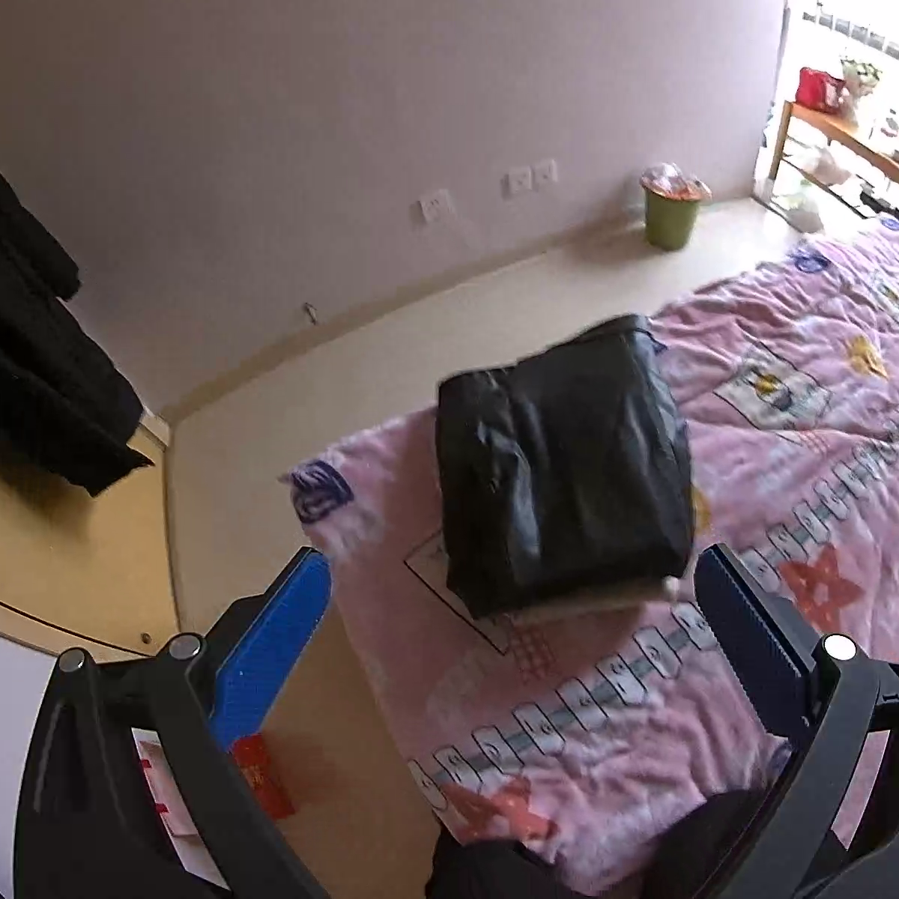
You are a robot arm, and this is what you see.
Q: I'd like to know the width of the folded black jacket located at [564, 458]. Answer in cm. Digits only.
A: 31.0
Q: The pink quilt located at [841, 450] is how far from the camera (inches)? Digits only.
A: 23.9
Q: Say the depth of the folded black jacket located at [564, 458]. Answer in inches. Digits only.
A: 20.7
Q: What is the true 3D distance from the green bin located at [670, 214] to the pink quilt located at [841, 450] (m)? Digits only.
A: 1.133
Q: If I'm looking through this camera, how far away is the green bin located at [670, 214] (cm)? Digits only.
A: 143.9
